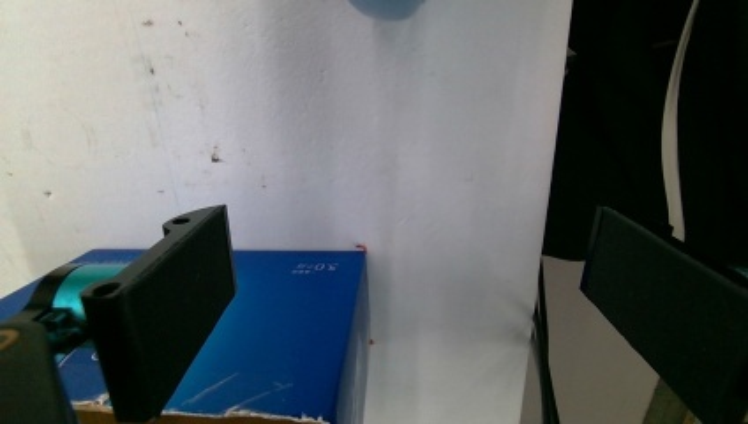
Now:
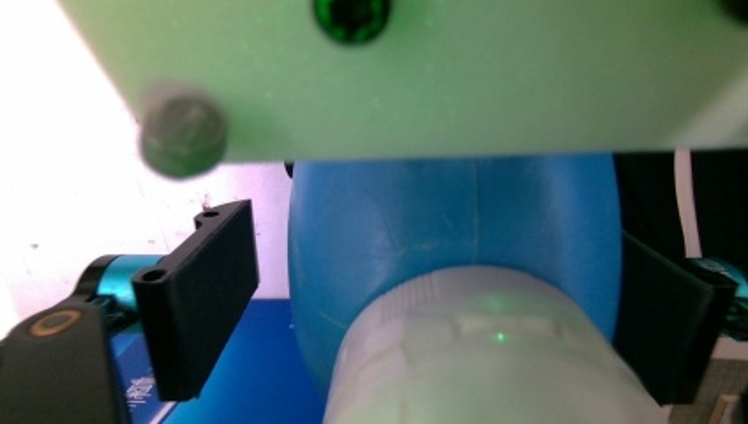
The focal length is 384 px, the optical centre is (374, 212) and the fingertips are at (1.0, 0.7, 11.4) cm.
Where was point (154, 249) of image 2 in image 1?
[163, 200]
